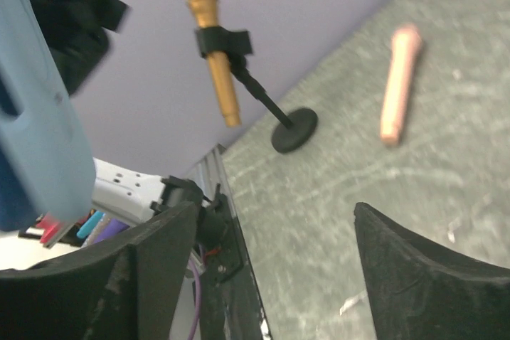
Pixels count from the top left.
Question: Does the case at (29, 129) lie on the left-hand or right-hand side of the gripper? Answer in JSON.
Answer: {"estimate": "left"}

